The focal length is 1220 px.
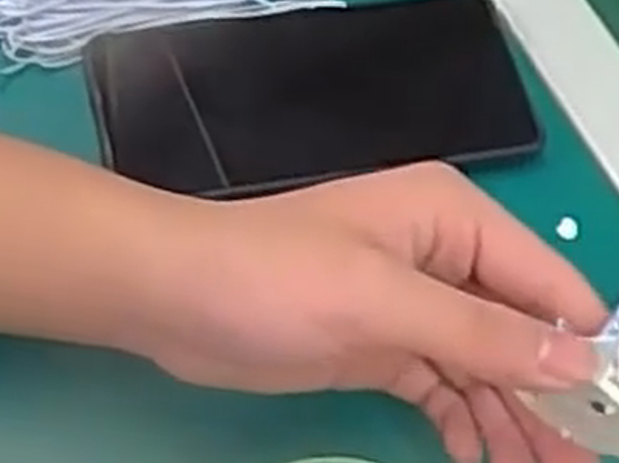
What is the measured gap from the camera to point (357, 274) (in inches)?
12.04

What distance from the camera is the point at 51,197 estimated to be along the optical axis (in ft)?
1.104

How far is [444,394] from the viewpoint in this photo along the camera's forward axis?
1.240ft

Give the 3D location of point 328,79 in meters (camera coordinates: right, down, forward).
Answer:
(0.007, -0.058, 0.466)

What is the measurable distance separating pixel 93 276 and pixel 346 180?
74 mm

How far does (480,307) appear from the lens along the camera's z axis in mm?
307

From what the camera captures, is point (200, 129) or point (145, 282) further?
point (200, 129)

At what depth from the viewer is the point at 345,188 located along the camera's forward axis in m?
0.334

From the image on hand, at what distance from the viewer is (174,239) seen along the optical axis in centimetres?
32.3

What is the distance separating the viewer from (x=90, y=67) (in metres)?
0.451

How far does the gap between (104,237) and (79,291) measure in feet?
0.057

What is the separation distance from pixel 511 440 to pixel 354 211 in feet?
0.266

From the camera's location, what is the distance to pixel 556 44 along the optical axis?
498 millimetres

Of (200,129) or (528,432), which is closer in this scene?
(528,432)

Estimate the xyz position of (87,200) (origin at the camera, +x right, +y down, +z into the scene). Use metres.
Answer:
(-0.061, -0.008, 0.336)

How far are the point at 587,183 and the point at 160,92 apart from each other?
16.2cm

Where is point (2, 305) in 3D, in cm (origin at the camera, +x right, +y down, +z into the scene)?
(-8.8, 2.2, 34.7)

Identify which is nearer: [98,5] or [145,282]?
[145,282]

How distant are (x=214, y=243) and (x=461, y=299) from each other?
0.211 feet

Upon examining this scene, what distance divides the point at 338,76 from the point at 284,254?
0.552ft

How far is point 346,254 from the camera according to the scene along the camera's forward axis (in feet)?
1.016
